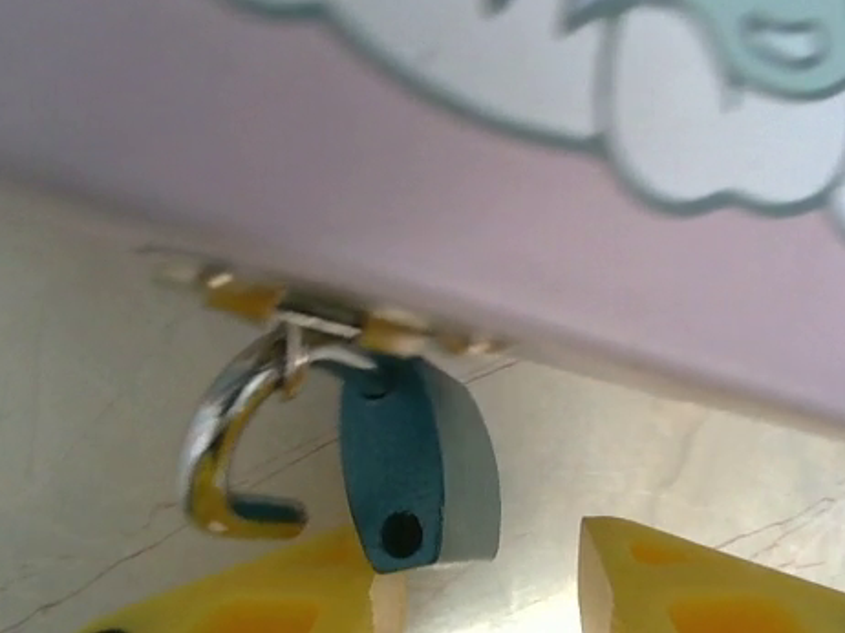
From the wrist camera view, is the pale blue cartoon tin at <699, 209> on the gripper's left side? no
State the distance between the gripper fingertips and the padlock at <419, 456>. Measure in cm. Something like 2.6 cm.
